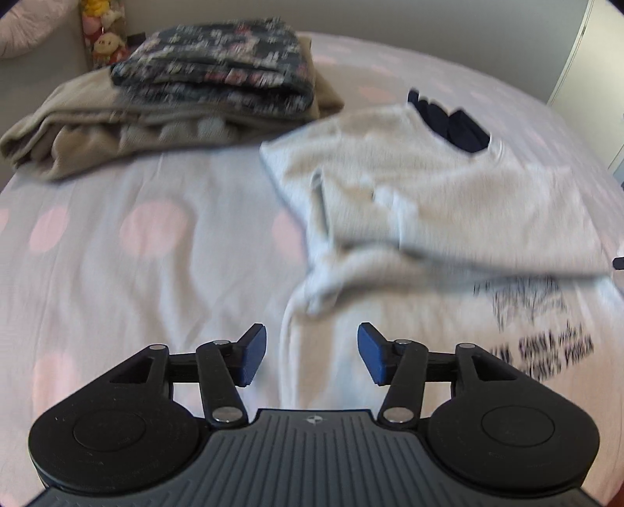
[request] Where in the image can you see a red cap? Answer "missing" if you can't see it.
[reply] missing
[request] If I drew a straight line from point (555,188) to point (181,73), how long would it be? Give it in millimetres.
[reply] ~507 millimetres
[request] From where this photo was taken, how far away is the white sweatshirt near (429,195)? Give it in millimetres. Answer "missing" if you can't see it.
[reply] ~253 millimetres
